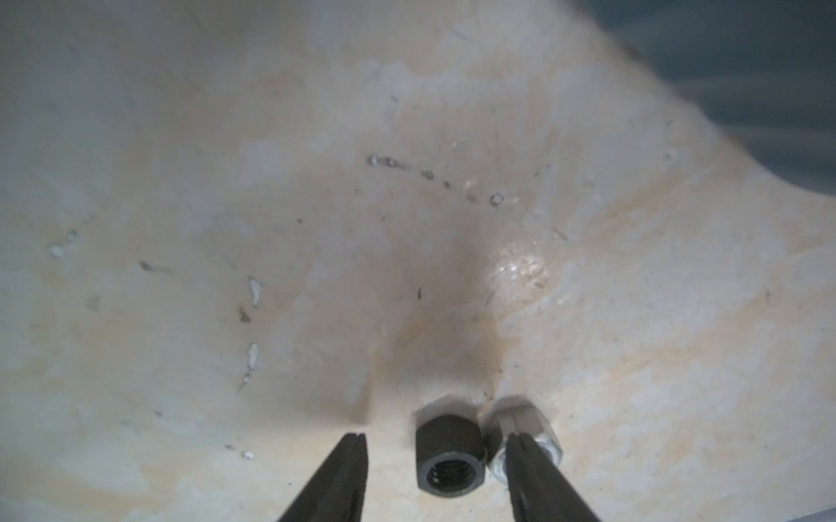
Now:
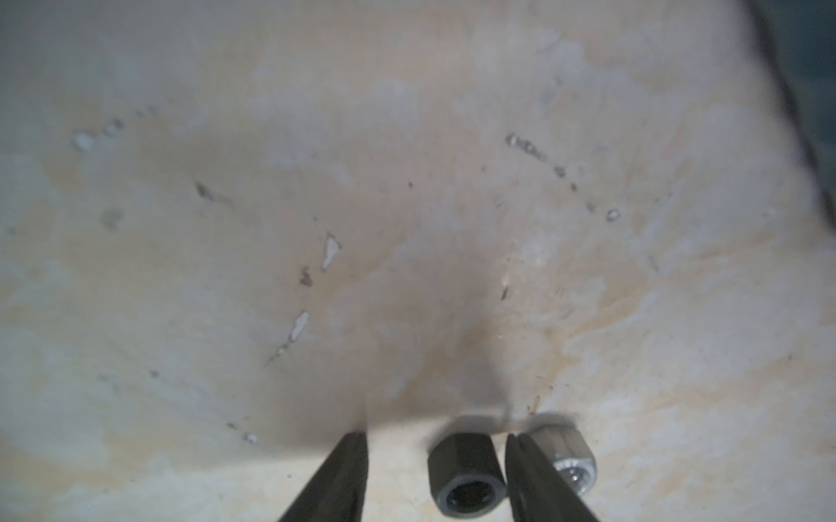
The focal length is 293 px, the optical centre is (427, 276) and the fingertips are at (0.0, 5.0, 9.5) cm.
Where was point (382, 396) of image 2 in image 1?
[344, 403]
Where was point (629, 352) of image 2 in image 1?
[569, 323]
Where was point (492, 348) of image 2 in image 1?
[427, 344]
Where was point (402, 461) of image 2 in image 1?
[383, 459]
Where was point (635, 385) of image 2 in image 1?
[591, 354]
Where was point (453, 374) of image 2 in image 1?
[400, 373]
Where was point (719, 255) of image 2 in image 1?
[630, 209]
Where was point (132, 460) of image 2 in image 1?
[165, 484]
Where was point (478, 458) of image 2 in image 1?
[447, 440]
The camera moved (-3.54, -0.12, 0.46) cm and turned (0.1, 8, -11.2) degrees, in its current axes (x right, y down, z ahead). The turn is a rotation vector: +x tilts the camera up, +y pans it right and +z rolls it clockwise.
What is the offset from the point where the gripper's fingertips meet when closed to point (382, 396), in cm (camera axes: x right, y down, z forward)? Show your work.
In image 1: (344, 403)
Lens distortion: small
Corrected for the turn = (344, 403) rotated by (-0.1, -8, 11.2) degrees = (273, 387)
Disparity in x = 273 - 382 = -109 px
Pixels from centre = 273 - 427 = -154 px
Depth = (focal length × move right - pixels from centre × move ahead) / disparity = (293 × (-3.54) - (-154) × 0.46) / (-109) = (-1037.22 - (-70.84)) / (-109) = -966.38 / (-109) = 8.9 cm
Right of the camera ≈ -1.4 cm
Down from the camera ≈ 3.4 cm
Offset = (right, down, depth) - fingertips = (-1.4, 3.4, 8.9) - (0.0, 5.0, 9.5) = (-1.4, -1.6, -0.6) cm
Would closing now pinch that exact spot? maybe
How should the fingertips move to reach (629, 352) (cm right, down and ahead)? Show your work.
In image 1: (569, 323)
Lens distortion: small
Corrected for the turn = (569, 323) rotated by (-0.1, -8, 11.2) degrees = (511, 342)
Disparity in x = 511 - 629 = -118 px
Pixels from centre = 511 - 427 = 84 px
Depth = (focal length × move right - pixels from centre × move ahead) / disparity = (293 × (-3.54) - 84 × 0.46) / (-118) = (-1037.22 - 38.64) / (-118) = -1075.86 / (-118) = 9.1 cm
Right of the camera ≈ 6.3 cm
Down from the camera ≈ 2.2 cm
Offset = (right, down, depth) - fingertips = (6.3, 2.2, 9.1) - (0.0, 5.0, 9.5) = (6.3, -2.8, -0.4) cm
Would closing now pinch that exact spot? no
